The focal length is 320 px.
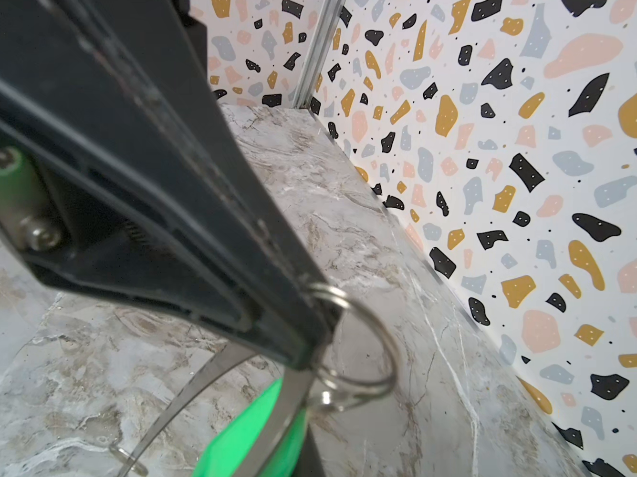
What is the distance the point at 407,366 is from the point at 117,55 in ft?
1.525

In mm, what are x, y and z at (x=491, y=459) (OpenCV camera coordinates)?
(212, 258, 406)

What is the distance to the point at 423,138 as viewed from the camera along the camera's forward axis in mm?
630

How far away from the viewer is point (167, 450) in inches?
10.93

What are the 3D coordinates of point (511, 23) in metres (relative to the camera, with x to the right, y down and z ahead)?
(0.274, -0.287, 0.501)

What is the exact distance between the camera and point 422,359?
464mm

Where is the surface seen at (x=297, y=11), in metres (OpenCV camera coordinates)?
(-0.050, -0.465, 0.725)

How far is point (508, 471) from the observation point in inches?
15.94

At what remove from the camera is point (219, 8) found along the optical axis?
0.643m

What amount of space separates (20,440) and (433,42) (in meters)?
0.743

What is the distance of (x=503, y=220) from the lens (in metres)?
0.539

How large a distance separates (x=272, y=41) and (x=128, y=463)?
77.6 centimetres

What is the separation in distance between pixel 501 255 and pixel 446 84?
28.6 cm

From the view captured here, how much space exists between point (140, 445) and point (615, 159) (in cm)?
60.9

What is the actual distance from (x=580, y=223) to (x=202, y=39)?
0.533 meters

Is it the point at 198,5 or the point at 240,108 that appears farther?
the point at 240,108

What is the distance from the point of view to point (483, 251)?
22.39 inches

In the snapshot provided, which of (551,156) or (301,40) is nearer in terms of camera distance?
(551,156)

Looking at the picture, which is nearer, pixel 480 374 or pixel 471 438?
pixel 471 438

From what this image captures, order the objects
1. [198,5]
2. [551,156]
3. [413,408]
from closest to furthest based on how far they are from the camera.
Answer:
1. [413,408]
2. [551,156]
3. [198,5]

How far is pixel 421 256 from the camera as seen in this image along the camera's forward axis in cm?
62.6

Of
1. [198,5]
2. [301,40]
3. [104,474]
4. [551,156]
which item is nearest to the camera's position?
[104,474]

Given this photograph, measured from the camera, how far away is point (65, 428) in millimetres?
257
